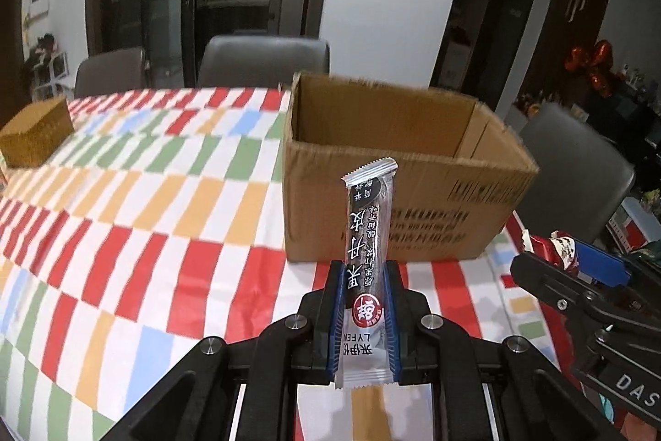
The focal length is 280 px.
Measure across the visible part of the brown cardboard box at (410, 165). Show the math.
Actual span ≈ 19.9 cm
Edge pixels: (410, 88), (410, 261)
Span in the image = 261 - 88 = 173 px
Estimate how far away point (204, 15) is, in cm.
243.9
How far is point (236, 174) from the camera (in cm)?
37.3
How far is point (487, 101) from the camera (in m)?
2.708
